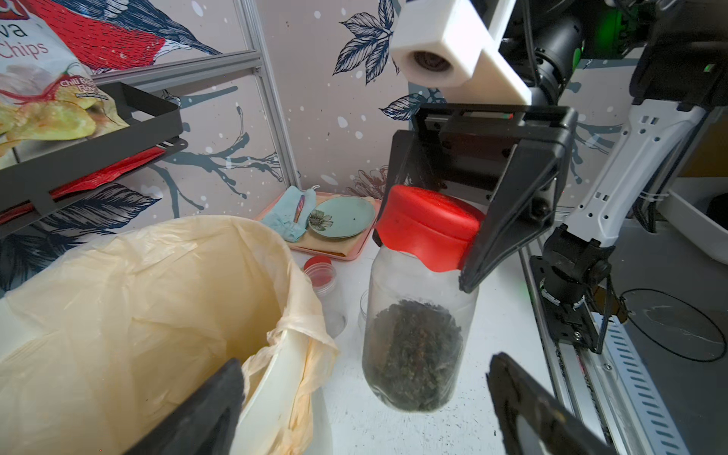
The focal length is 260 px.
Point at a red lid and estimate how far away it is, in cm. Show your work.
Pixel: (427, 224)
Edge pixels: (385, 208), (471, 246)
Apparent span = √((471 - 385)² + (246 - 208)²) = 94 px
Physical span ≈ 5.2 cm
Depth = focal length · physical span / apparent span = 260 · 5.2 / 94 = 14.4 cm
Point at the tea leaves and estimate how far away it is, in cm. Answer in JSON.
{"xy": [413, 355], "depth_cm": 15.8}
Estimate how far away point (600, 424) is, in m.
0.35
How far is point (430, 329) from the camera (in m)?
0.15
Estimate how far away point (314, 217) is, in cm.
76.8
